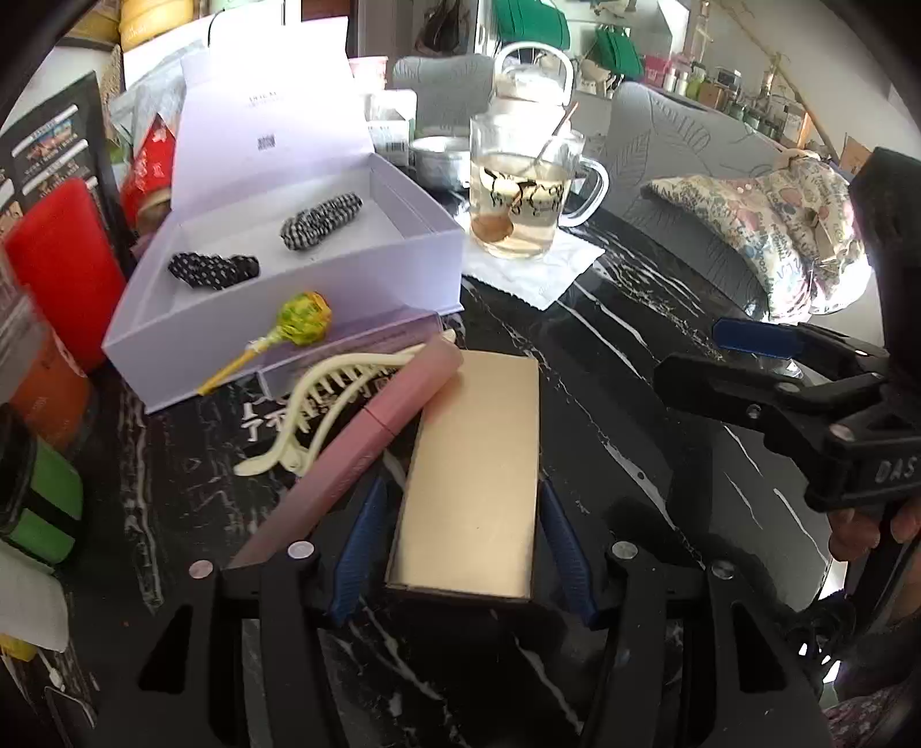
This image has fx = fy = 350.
The tan box at [472, 472] lies at roughly 5 inches from the camera.
The tan box at [472, 472] has a width of 2 inches.
The distance of the open lilac box at [323, 288] from the pink tube at [369, 438] is about 4 inches.
